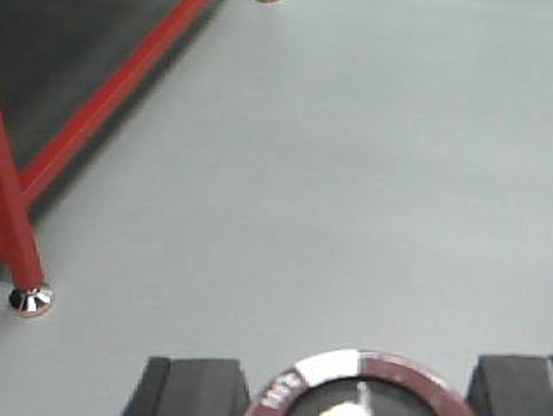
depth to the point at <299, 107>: 2.1 meters
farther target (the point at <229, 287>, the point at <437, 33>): the point at <437, 33>
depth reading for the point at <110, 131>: 2.0 meters
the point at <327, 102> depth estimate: 2.1 meters
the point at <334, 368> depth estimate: 0.1 meters
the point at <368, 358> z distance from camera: 0.1 meters
